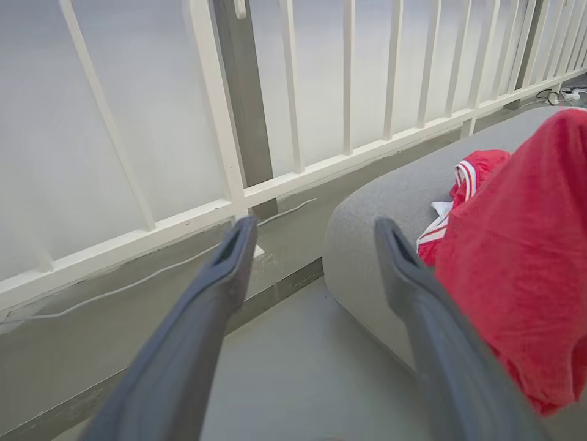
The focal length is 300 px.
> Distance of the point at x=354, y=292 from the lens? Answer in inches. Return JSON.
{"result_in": 22.5}
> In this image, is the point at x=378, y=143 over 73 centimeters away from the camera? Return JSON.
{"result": true}
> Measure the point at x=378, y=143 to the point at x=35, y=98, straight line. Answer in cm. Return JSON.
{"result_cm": 93.6}
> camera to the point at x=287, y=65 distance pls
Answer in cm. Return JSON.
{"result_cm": 69.5}
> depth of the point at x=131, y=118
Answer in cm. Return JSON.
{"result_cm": 76.3}
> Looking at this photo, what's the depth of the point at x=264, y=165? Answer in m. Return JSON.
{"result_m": 0.989}
